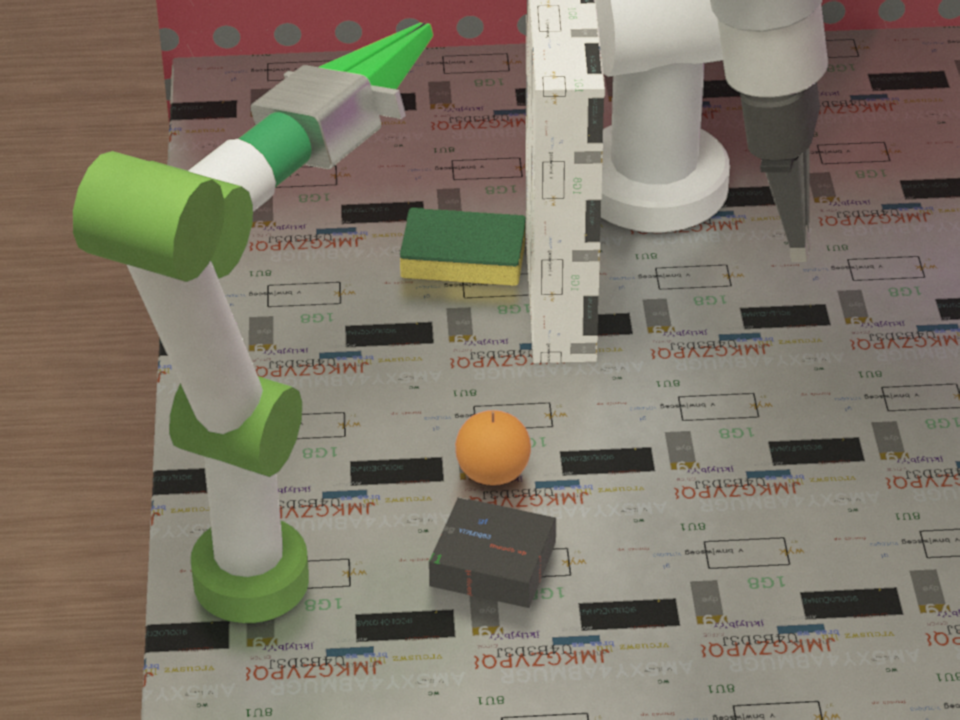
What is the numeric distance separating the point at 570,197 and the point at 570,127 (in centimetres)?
6.9

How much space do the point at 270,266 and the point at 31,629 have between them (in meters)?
1.014

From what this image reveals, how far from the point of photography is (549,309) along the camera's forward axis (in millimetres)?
2191

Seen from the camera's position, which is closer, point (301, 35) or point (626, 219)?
point (626, 219)

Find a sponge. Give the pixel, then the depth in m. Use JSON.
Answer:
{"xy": [463, 246], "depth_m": 2.306}

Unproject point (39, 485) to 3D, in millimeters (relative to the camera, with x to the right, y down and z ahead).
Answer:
(-565, 161, 3377)

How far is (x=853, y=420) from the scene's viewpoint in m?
2.173

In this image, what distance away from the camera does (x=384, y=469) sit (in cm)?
213.3

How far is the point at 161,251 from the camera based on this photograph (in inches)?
65.75

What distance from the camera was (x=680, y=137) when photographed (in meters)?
2.332

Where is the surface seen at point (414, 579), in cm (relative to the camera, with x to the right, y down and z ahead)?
(-5.1, 17.0, 203.9)

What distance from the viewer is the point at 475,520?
204.6cm

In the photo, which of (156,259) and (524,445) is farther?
(524,445)

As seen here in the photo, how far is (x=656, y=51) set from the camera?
224.9cm

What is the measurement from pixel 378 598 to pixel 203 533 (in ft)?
0.474

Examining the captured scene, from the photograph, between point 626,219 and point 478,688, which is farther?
point 626,219

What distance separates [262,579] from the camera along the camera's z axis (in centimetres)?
199.1

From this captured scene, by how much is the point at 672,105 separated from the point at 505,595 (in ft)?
1.703
